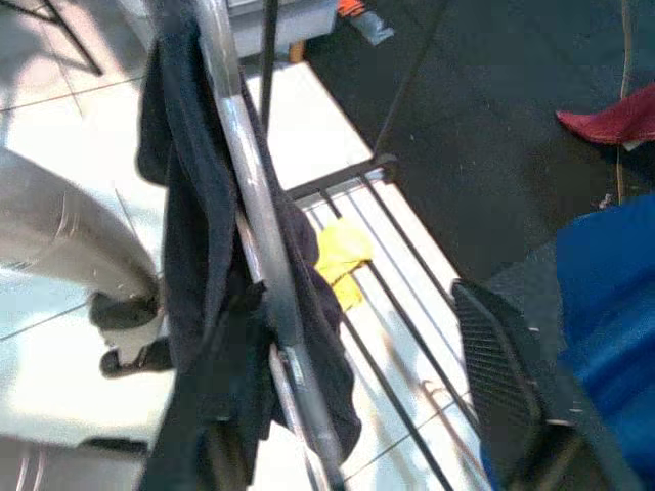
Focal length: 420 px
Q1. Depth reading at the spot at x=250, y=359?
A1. 7.9 centimeters

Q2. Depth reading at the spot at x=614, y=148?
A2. 122.6 centimeters

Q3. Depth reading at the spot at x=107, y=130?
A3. 96.6 centimeters

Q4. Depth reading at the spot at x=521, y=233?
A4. 103.0 centimeters

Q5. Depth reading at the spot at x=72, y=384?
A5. 72.8 centimeters

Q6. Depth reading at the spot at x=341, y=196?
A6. 92.9 centimeters

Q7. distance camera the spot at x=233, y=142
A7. 8.8 centimeters

